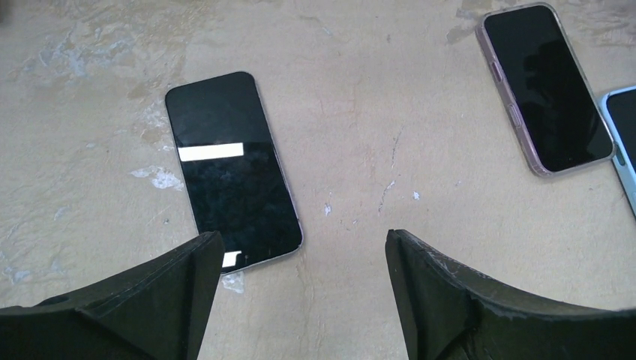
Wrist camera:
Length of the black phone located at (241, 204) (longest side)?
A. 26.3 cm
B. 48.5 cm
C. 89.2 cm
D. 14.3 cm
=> D
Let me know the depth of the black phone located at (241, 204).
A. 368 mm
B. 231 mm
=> B
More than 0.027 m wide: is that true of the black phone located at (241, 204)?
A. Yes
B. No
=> A
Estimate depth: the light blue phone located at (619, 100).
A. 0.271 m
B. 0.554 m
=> A
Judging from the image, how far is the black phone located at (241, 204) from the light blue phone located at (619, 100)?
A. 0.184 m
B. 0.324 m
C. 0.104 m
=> B
